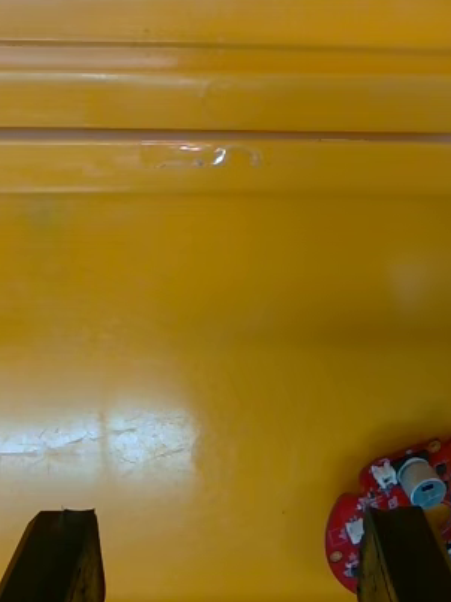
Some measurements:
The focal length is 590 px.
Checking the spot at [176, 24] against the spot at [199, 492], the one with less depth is the spot at [176, 24].
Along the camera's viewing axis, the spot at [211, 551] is 297 mm out.
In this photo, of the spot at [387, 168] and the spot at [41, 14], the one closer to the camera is the spot at [387, 168].
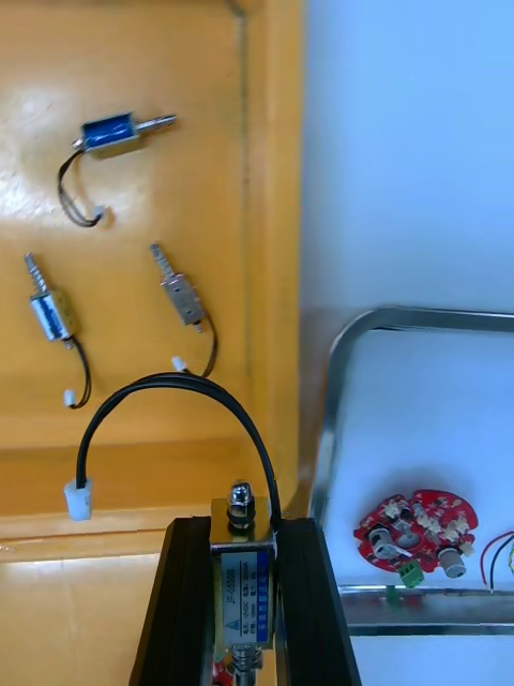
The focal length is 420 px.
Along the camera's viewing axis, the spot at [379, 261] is 276 mm out.
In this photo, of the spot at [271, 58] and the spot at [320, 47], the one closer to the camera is the spot at [271, 58].
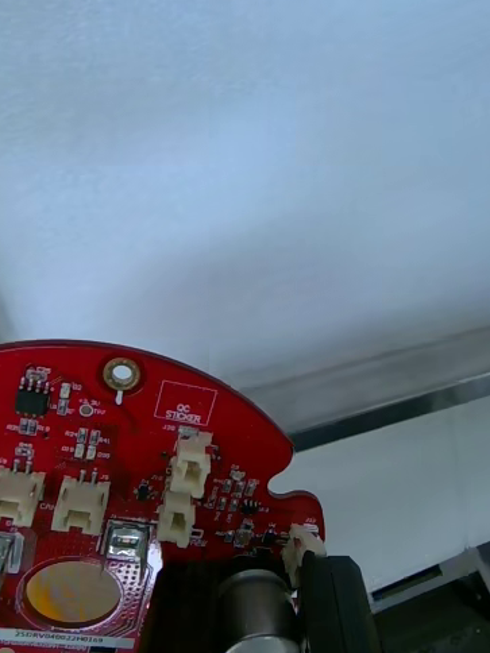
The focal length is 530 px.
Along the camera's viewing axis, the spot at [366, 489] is 271 mm out.
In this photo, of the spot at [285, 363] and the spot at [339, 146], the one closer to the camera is the spot at [339, 146].
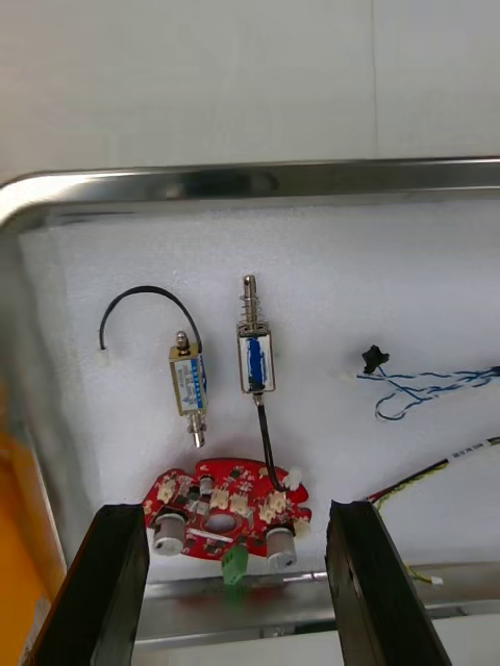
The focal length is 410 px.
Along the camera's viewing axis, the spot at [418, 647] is 67 mm out.
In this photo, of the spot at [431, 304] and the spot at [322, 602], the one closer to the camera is the spot at [431, 304].
